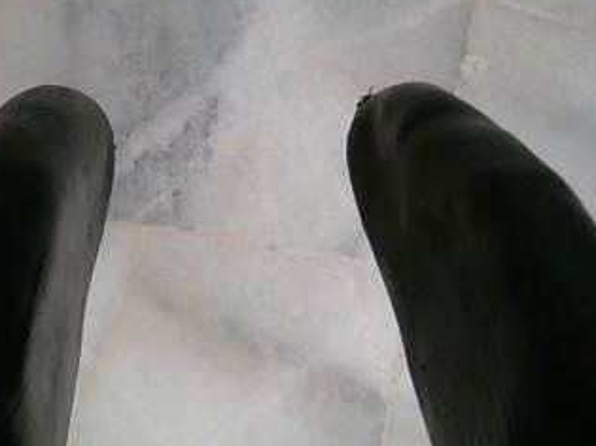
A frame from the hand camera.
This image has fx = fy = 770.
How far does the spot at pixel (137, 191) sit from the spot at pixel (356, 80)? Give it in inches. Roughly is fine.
8
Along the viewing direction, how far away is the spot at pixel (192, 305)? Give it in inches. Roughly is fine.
26
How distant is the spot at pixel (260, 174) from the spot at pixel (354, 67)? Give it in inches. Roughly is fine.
5
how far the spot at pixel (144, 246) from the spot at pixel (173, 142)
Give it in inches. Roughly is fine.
4
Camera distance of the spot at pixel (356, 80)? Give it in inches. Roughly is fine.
26
